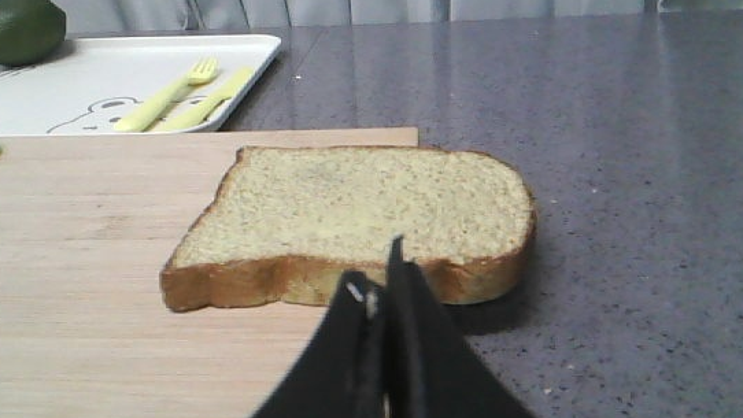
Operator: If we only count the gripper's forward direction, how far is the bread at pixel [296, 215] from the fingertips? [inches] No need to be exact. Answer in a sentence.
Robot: The forward offset of the bread at pixel [296, 215] from the gripper's fingertips along the gripper's pointing direction is 6in.
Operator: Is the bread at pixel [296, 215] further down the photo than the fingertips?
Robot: No.
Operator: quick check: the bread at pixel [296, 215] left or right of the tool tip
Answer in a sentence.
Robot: With respect to the fingers, the bread at pixel [296, 215] is located on the left.
